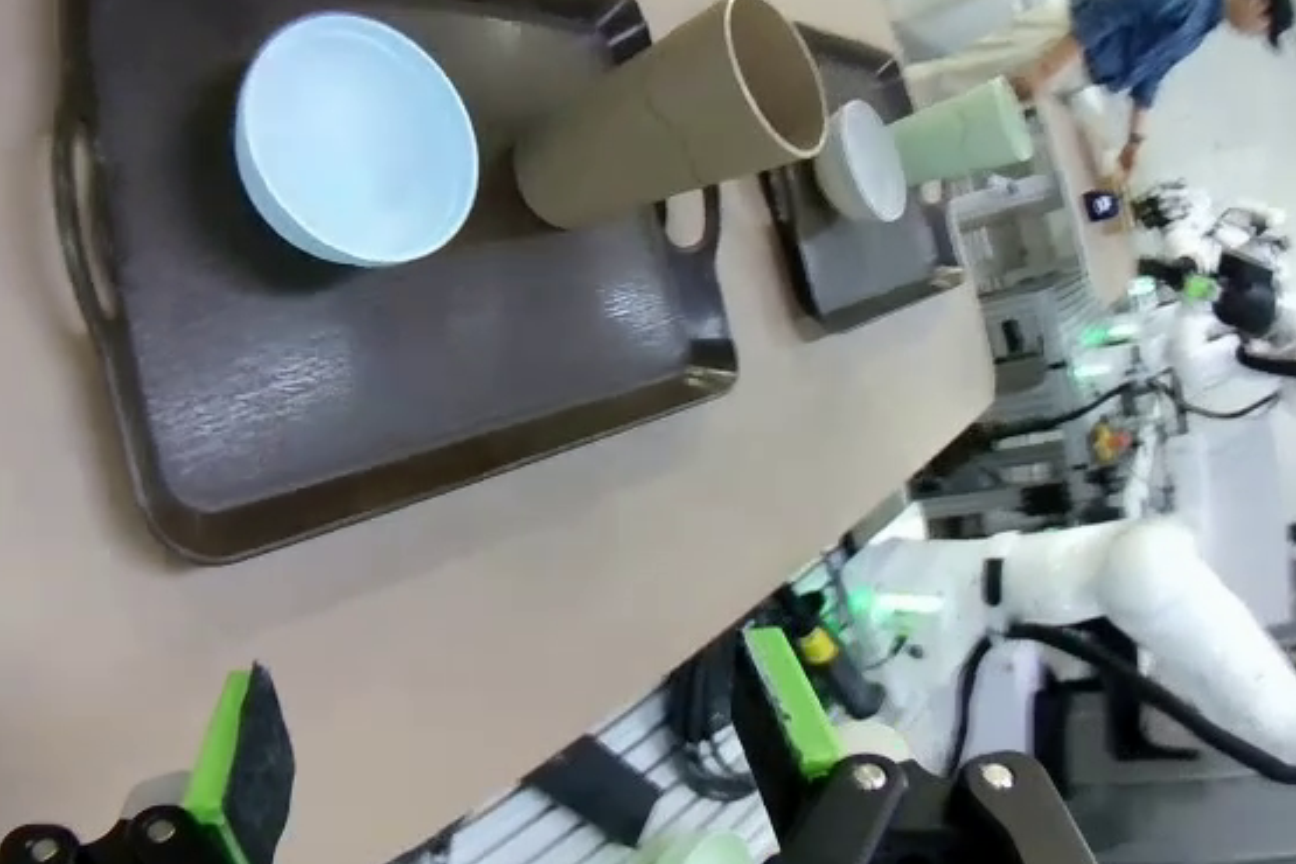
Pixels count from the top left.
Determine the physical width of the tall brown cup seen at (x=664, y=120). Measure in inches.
Around 2.8 inches, I'd say.
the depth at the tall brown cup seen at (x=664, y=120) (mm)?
I'd estimate 384 millimeters.
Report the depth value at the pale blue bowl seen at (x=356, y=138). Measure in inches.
Estimated at 14.4 inches.
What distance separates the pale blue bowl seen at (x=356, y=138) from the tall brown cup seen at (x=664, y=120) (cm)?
My estimate is 14.3 centimeters.
